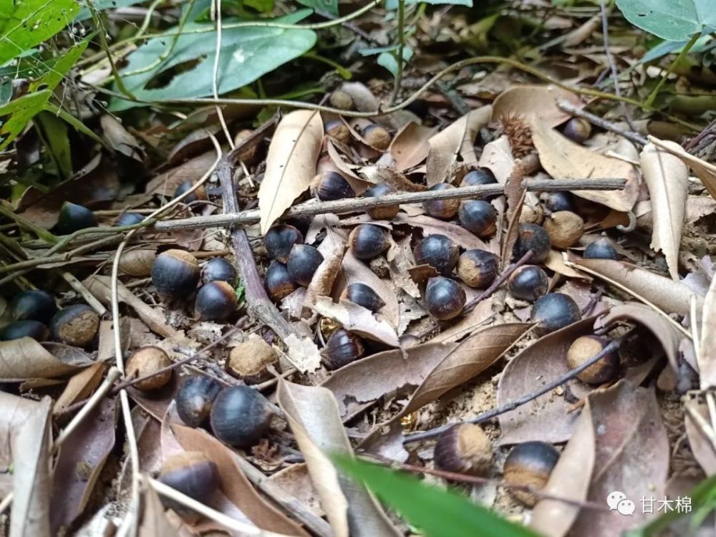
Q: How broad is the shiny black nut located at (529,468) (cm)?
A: I'd estimate 1.4 cm.
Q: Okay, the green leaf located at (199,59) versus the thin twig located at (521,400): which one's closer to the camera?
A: The nearer one is the thin twig.
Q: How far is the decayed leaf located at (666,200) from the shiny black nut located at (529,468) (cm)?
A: I'd say 9.4 cm.
